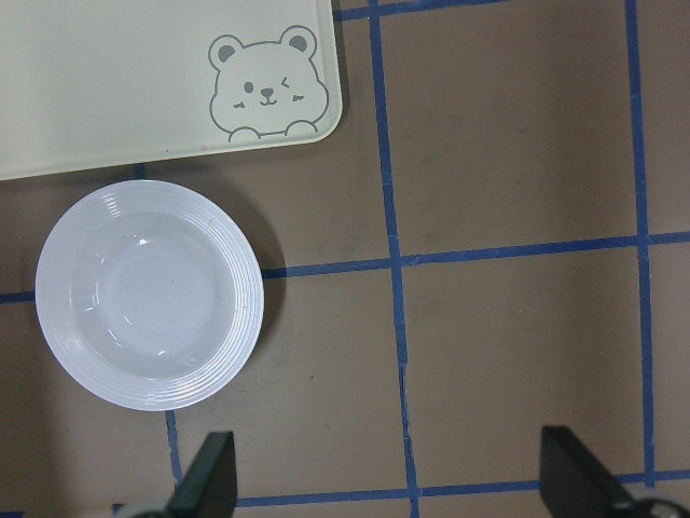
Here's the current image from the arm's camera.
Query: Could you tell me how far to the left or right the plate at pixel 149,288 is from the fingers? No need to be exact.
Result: 21 cm left
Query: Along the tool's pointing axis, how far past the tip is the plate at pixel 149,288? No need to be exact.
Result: 35 cm
